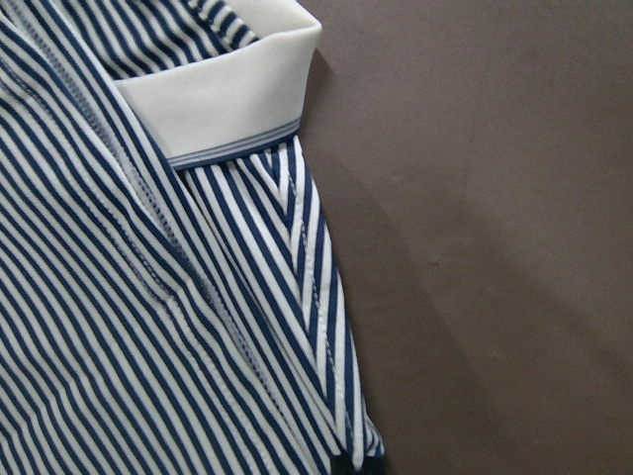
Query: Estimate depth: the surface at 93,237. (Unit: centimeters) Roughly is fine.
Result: Estimated at 18 cm.
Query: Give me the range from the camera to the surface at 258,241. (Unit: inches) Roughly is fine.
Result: 7 in from the camera.
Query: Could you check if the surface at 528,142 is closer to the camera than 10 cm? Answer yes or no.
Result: no
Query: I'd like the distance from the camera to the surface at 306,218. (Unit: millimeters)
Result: Depth: 176 mm.
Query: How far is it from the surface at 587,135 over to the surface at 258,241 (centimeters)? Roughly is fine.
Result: Roughly 13 cm.
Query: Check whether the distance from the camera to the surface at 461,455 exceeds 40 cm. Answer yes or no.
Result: no
